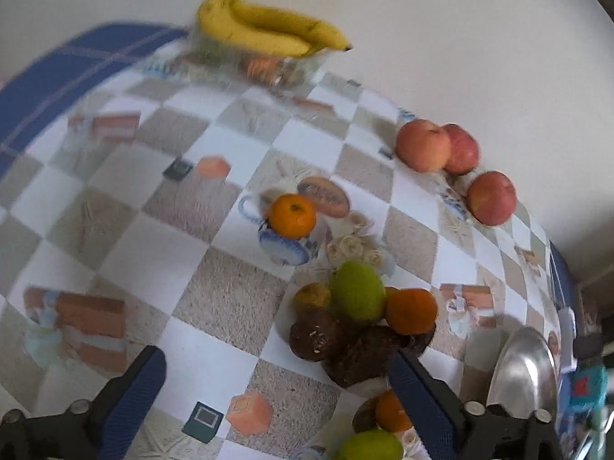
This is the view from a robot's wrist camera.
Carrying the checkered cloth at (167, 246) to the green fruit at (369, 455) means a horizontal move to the right in the frame.
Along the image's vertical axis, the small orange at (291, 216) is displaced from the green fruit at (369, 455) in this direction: up.
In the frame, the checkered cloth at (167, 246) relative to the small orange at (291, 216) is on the left.
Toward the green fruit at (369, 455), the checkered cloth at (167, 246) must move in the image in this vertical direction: down.
